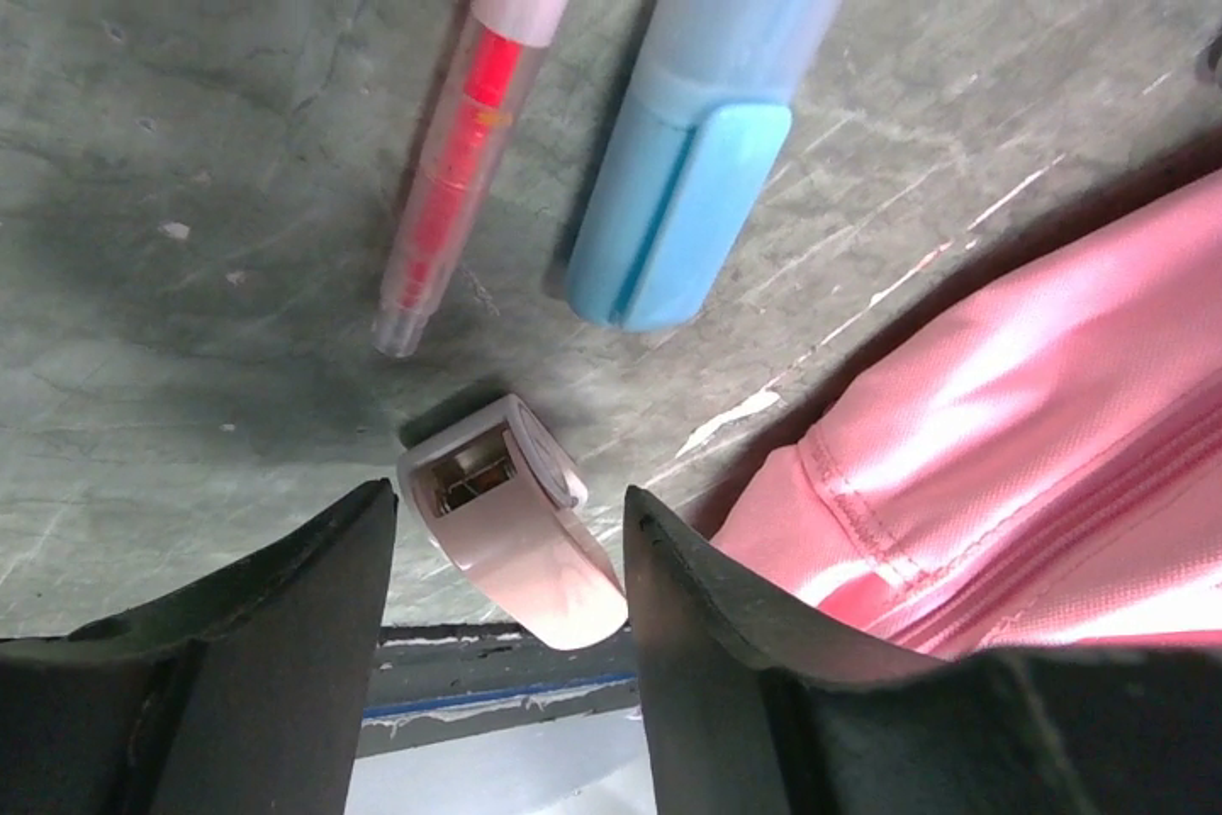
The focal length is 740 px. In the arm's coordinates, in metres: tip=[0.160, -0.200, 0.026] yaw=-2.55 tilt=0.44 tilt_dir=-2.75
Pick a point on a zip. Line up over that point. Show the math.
Zip: pixel (1216, 420)
Where the gripper would land: (507, 498)
Gap right in the image ≈ 0.137 m
Gap up in the image ≈ 0.010 m
Image right, in the arm's axes = (cos(yaw), sin(yaw)) = (cos(-2.55), sin(-2.55)) = (-0.830, -0.558)
Image up, in the arm's axes = (-sin(yaw), cos(yaw)) = (0.558, -0.830)
Move = gap right * image right + gap up * image up = 0.137 * (-0.830, -0.558) + 0.010 * (0.558, -0.830) = (-0.108, -0.085) m
Goal = tip + move = (0.160, -0.200) + (-0.108, -0.085) = (0.052, -0.285) m
Distance to move = sqrt((-0.108)^2 + (-0.085)^2) = 0.137 m
Lined up to begin with (within 0.02 m)? 0.137 >= 0.02, so no
